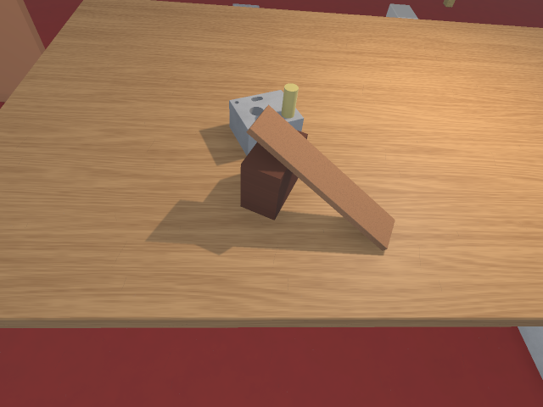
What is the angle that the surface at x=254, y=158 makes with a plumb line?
about 90 deg
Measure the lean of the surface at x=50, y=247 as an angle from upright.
about 90 deg
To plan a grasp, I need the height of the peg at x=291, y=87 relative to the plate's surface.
about 1.9 inches
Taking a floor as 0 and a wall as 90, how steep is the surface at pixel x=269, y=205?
about 90 deg
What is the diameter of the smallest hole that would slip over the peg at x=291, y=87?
about 0.9 inches
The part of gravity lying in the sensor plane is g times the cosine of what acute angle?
about 51 deg
